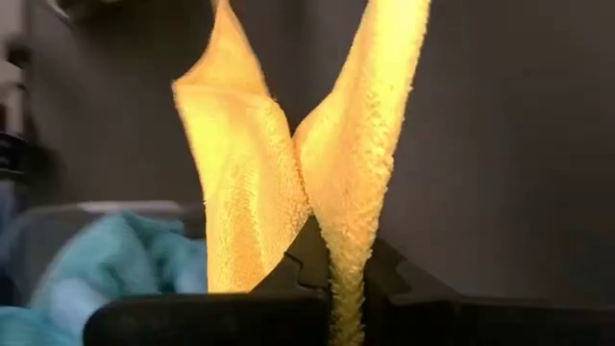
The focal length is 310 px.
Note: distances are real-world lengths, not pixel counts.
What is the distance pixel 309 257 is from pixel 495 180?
10.17 inches

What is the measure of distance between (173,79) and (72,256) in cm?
20.9

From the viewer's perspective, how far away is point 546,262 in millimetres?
253

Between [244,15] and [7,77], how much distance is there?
29.8cm

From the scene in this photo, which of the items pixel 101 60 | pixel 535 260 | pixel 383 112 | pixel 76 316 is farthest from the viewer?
pixel 101 60

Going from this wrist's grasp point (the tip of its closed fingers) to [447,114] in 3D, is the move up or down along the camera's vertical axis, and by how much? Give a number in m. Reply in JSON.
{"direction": "up", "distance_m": 0.075}

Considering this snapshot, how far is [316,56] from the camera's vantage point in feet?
1.049

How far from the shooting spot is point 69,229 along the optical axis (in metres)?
0.318

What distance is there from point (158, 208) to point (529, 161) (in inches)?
13.79

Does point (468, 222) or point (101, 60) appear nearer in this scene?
point (468, 222)

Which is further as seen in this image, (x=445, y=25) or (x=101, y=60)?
(x=101, y=60)

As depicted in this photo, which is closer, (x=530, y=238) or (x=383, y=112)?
(x=383, y=112)

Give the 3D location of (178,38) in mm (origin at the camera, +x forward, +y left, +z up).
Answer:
(347, 148, 154)

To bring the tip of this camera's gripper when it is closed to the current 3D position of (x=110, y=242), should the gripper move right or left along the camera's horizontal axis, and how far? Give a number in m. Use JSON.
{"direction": "left", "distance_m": 0.138}

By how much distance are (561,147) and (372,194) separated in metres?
0.283

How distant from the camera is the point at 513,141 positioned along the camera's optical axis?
10.87 inches

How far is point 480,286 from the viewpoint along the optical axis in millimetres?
255

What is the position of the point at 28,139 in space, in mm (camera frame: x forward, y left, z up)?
(347, 317, 41)

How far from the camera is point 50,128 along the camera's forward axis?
1.135 ft

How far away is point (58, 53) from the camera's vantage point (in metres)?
0.367

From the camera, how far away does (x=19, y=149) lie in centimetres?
33.7

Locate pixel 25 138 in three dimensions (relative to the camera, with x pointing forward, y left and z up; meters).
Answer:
(0.346, 0.319, 0.042)

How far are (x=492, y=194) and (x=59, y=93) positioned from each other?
1.542 ft

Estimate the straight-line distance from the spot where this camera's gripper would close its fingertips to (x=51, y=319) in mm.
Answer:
194

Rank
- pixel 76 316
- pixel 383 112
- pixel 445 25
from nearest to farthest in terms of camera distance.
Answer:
pixel 383 112, pixel 76 316, pixel 445 25

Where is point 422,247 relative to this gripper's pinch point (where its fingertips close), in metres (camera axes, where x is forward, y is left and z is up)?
(0.159, -0.087, -0.044)

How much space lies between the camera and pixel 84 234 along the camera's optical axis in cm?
20.6
